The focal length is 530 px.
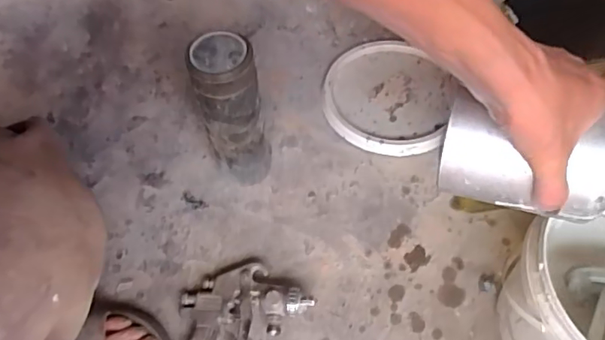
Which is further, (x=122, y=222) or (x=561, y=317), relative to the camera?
(x=122, y=222)

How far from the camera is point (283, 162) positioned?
71.9cm

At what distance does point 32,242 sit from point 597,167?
36.6 cm

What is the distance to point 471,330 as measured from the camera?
0.588 m

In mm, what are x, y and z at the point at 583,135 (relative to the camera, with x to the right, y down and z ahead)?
(205, -25, 381)

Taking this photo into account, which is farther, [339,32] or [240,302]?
[339,32]

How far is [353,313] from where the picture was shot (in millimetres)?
600

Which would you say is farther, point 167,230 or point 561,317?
point 167,230

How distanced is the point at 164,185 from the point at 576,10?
538 mm

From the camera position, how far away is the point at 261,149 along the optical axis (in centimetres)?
64.8

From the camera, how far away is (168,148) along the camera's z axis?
0.736m

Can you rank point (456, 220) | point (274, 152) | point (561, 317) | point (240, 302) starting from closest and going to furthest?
point (561, 317), point (240, 302), point (456, 220), point (274, 152)

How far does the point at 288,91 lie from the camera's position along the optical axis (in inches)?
30.64

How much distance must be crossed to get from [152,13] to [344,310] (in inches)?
23.07

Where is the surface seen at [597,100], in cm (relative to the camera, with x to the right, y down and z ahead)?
(20.2, -4.8, 35.8)

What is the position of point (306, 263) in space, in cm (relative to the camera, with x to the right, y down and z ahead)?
(0.5, 11.5, 63.8)

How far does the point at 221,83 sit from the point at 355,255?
0.265m

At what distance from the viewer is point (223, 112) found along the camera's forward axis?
1.847 ft

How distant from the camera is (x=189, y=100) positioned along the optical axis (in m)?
0.781

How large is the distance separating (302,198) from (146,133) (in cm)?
24.9

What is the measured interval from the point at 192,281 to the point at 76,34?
49.6cm

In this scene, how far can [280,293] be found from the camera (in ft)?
1.931

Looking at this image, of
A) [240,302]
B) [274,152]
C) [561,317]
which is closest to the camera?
[561,317]
